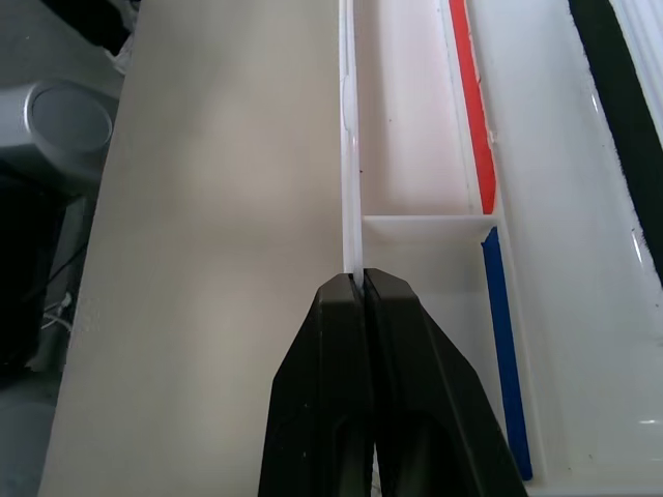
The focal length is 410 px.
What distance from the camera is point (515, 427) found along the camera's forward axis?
0.10 meters

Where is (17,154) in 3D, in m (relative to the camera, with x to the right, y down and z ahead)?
(-0.237, -0.072, 0.310)

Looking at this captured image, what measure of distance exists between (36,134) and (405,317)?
0.35 meters

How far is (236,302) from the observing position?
130mm

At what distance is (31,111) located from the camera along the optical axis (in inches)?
12.20

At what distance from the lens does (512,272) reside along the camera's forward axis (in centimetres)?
11.1

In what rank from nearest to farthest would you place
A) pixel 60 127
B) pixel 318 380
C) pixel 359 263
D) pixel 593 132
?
pixel 318 380 < pixel 359 263 < pixel 593 132 < pixel 60 127

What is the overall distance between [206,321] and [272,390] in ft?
0.24

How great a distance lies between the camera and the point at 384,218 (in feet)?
0.37

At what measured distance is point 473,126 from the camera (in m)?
0.13

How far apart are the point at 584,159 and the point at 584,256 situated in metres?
0.03

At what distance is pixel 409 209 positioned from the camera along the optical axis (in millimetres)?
125

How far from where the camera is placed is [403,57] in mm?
145

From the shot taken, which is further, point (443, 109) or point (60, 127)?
point (60, 127)

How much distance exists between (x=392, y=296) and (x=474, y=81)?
98 millimetres

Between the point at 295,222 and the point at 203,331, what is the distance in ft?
0.15

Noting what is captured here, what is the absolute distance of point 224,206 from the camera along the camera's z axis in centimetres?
14.4

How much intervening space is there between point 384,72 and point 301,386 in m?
0.12

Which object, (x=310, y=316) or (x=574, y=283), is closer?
(x=310, y=316)

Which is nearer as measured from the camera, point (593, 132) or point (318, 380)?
point (318, 380)

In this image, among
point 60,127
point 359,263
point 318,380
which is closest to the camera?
point 318,380

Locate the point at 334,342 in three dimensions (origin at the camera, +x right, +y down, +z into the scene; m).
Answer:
(0.001, 0.015, 0.066)

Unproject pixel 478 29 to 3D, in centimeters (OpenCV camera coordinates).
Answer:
(5.4, -7.8, 14.3)
